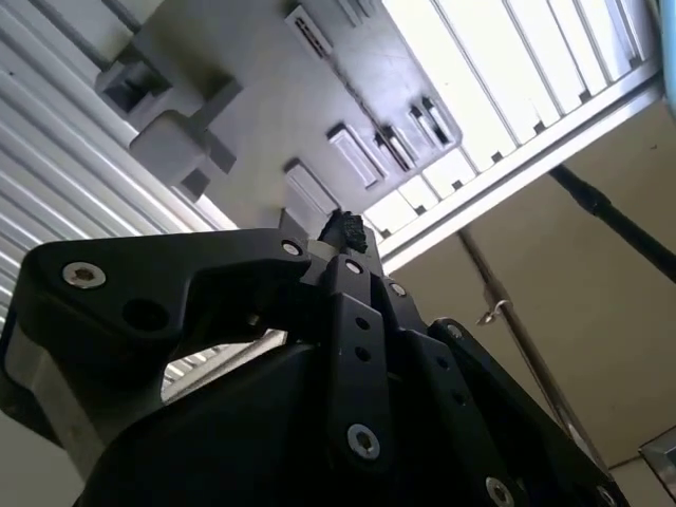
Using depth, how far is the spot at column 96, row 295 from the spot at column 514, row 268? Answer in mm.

Looks like 1440 millimeters.

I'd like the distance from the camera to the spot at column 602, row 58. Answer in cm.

I'd estimate 31.8 centimeters.

